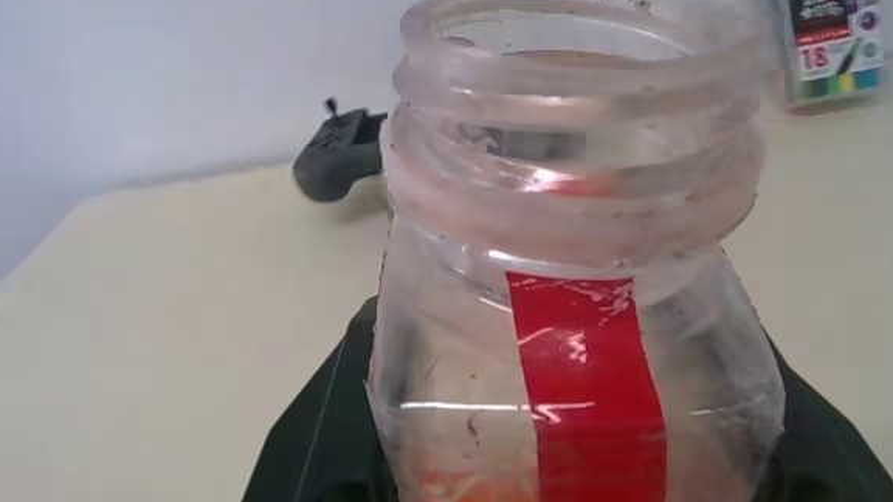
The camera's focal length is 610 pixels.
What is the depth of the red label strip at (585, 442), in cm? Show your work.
Actual size ≈ 1.2 cm
Endpoints: (538, 448), (664, 434)
Size in the image = √((664 - 538)² + (448 - 434)²) = 127 px
Depth = focal length × actual size / size in the image = 610 × 1.2 / 127 = 5.8 cm
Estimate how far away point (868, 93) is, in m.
0.48
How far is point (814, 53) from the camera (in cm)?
46.7
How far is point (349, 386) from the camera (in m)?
0.07
